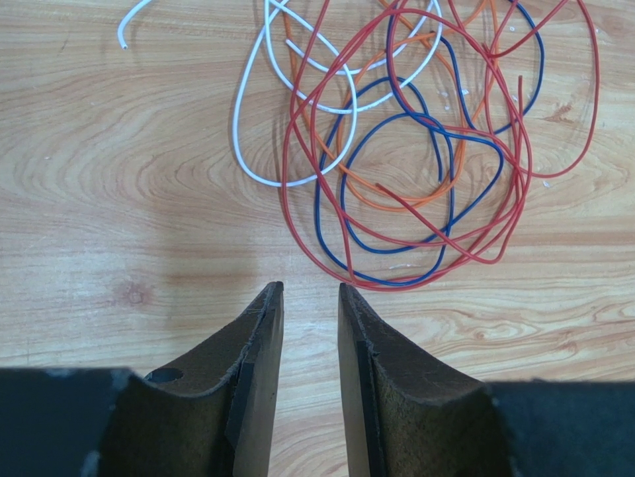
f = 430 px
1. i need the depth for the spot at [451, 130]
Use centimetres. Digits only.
23.7
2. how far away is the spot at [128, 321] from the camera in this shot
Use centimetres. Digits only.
18.2
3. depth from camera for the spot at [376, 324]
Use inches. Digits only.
4.1
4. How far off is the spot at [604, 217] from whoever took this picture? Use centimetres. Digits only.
27.9
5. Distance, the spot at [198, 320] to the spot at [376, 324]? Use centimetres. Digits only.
11.2
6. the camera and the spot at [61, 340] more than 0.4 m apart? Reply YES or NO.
NO.
